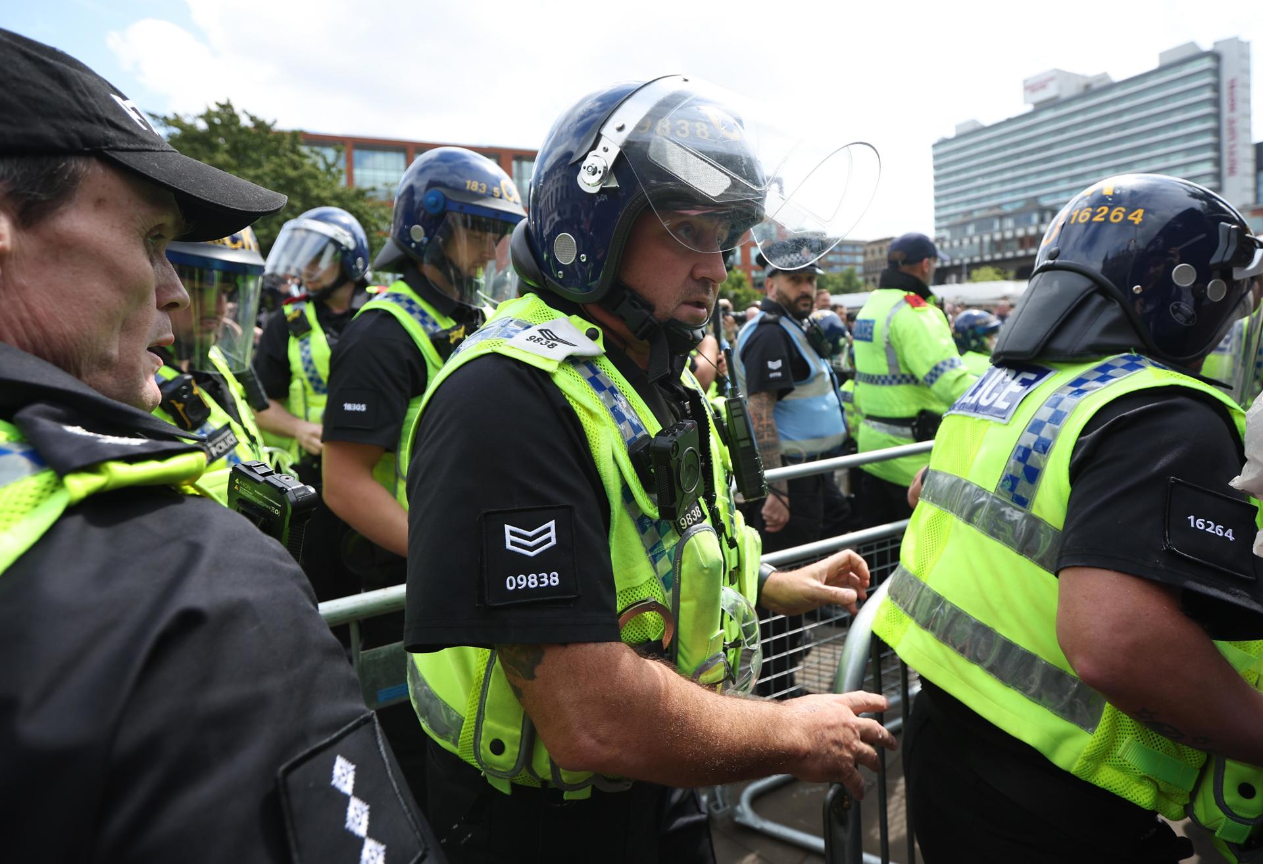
From the lens, the navy blue riot helmet at column 681, row 187 is about 1.039 meters away.
From the high-visibility vest at column 637, row 556 to the navy blue riot helmet at column 681, row 187 it is 0.410 meters.
From where the picture was taken, the body-worn camera at column 673, row 471 is about 0.953 meters away.
Taking depth into account, the black short-sleeve shirt at column 510, row 511 and the body-worn camera at column 673, row 471 are 0.182 meters apart.
The distance from the camera to the high-visibility vest at column 637, row 556 minus the distance to the surface at column 78, row 108 comes out to 0.315 meters.
From the viewpoint of this photo, the black short-sleeve shirt at column 510, row 511 is 0.861 meters away.
